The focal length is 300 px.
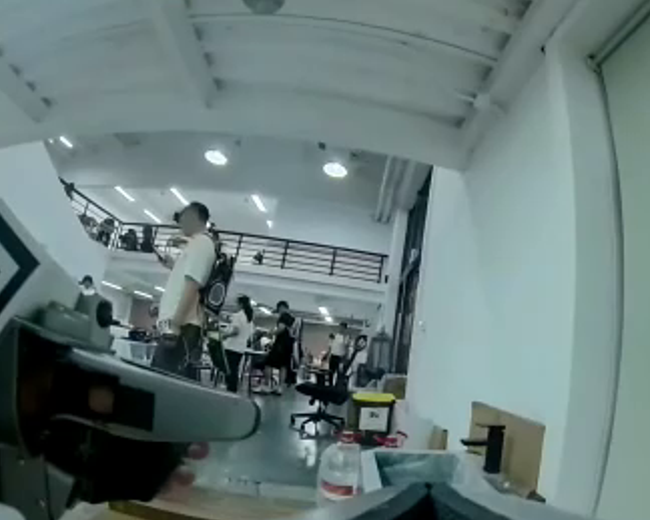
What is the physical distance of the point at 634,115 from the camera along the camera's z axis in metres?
0.712

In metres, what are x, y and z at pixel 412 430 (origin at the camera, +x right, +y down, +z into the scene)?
(0.559, 1.186, 1.811)

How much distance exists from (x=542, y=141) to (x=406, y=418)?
80.44 inches

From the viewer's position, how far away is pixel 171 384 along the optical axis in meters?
0.146

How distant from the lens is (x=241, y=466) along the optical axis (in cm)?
191.1

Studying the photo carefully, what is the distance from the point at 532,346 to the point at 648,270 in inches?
18.69

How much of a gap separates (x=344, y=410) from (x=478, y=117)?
128.76 inches

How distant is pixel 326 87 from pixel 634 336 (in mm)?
2427

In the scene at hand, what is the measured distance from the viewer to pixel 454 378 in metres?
1.587

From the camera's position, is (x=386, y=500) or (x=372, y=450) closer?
(x=386, y=500)

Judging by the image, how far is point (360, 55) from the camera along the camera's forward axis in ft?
6.279

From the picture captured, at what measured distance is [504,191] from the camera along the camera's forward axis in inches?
56.53

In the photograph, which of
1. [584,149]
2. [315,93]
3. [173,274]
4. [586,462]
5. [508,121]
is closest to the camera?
[586,462]

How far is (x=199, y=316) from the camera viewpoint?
2066 mm

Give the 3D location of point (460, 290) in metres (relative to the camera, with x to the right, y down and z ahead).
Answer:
(0.890, 0.178, 1.861)

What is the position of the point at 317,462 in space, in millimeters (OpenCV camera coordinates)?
(-146, 1579, 2098)

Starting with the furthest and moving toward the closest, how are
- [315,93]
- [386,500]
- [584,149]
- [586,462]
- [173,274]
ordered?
[315,93] > [173,274] > [584,149] > [586,462] > [386,500]

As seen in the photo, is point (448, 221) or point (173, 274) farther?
point (448, 221)

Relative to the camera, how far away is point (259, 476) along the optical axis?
5.754 feet

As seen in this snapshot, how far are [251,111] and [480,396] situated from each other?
8.249 feet

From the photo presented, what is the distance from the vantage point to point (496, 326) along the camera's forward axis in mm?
1195

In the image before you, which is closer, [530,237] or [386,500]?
[386,500]

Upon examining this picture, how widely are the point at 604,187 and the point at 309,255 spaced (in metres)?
5.528
